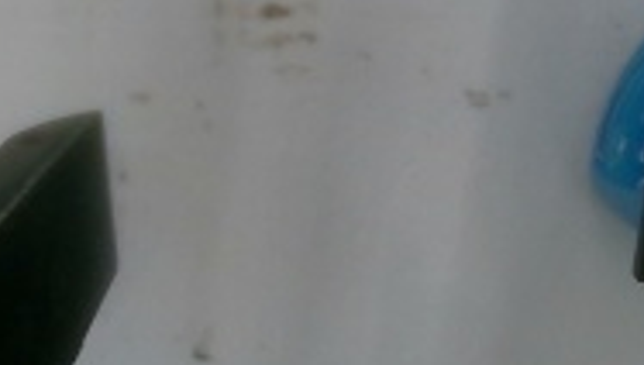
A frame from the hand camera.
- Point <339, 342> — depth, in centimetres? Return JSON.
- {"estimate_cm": 29.0}
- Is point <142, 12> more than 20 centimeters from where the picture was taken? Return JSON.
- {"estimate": true}
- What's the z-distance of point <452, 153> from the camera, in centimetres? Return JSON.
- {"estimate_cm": 27.4}
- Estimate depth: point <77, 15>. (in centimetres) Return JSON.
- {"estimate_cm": 27.9}
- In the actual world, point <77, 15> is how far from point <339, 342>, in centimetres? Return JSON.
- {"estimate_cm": 16.0}
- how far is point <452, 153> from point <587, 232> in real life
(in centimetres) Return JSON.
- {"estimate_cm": 5.6}
